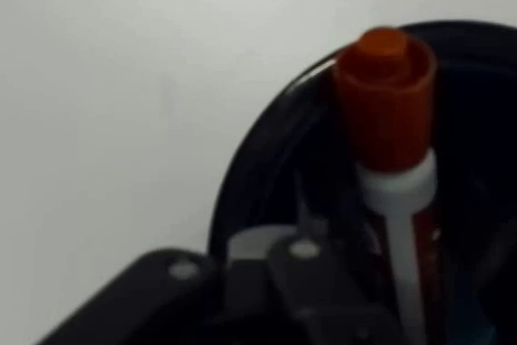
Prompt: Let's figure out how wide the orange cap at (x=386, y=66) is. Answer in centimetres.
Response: 1.8cm

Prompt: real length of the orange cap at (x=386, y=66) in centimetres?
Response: 2.8cm

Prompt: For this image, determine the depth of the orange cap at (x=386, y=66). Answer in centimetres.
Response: 14.9cm

